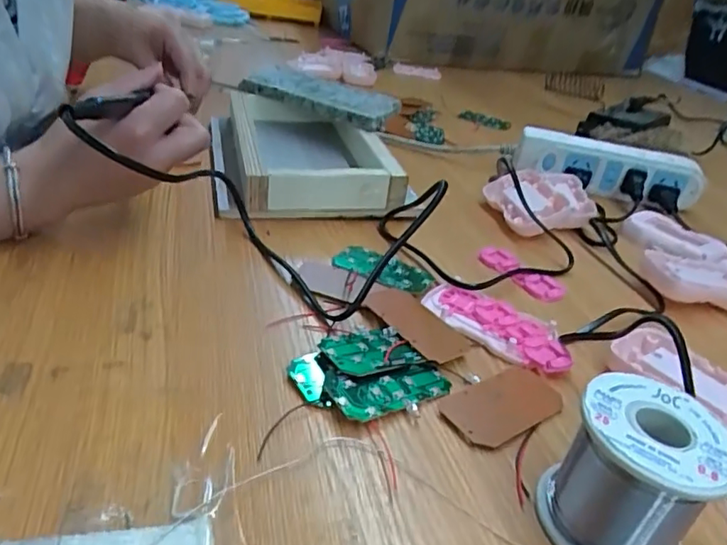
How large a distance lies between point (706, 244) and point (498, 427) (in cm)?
35.0

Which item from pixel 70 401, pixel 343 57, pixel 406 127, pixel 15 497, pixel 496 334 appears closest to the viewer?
pixel 15 497

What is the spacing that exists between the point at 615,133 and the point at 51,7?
667 mm

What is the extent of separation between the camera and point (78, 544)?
0.21m

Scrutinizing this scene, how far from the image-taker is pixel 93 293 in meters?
0.36

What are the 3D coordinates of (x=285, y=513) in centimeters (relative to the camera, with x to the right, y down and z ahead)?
(-3.4, 10.4, 24.6)

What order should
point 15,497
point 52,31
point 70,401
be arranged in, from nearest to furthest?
point 15,497 < point 70,401 < point 52,31

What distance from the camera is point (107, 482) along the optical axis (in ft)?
0.80

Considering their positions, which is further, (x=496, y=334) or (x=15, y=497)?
(x=496, y=334)

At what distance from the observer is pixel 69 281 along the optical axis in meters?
0.37

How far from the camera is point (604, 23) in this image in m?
1.29

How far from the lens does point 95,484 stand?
0.794ft

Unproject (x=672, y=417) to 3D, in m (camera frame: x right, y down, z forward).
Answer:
(0.129, 0.061, 0.244)

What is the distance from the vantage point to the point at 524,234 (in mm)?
526

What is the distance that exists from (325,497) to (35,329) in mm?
197

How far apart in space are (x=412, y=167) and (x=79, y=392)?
0.50 meters

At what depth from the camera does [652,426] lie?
0.24m

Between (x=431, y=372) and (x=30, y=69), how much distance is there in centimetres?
46.2

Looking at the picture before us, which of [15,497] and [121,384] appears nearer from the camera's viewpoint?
[15,497]

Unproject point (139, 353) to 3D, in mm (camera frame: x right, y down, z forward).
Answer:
(-126, 46, 316)

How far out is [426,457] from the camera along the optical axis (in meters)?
0.28

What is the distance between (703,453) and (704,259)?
33.6 cm
